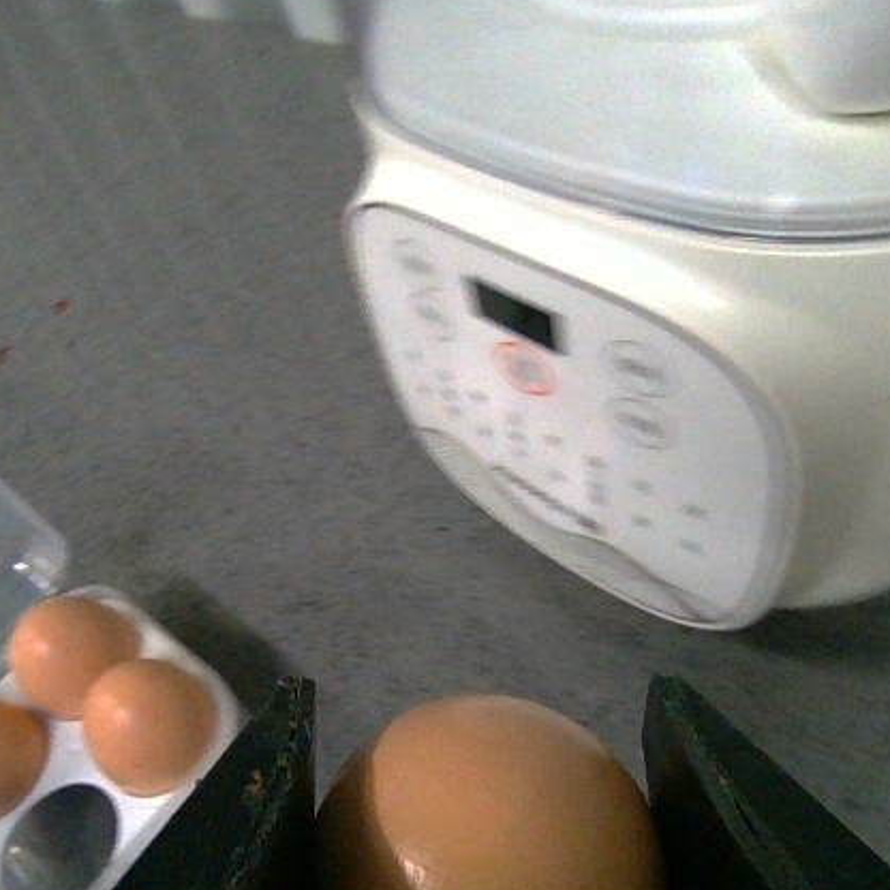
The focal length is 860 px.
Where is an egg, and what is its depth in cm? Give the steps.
Location: (486, 861)
Edge pixels: (315, 856), (660, 856)
Apparent size = 660 - 315 = 345 px
Actual size ≈ 3.5 cm
Depth = focal length * actual size / apparent size = 860 * 3.5 / 345 = 8.7 cm
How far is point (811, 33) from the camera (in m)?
0.15
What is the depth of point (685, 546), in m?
0.23
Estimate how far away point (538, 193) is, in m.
0.18
